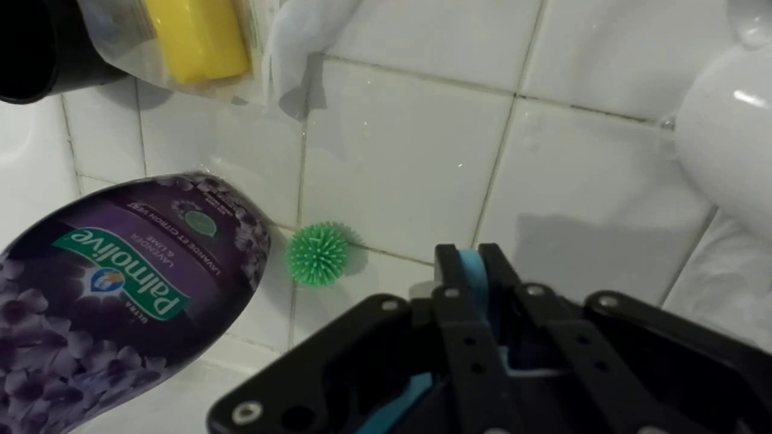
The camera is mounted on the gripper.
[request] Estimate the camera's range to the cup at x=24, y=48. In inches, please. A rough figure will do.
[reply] 9 in
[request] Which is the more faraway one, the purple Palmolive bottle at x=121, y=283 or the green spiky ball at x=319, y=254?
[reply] the green spiky ball
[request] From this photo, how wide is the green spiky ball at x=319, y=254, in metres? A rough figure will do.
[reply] 0.04 m
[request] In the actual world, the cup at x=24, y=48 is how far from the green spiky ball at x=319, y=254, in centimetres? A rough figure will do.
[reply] 19 cm
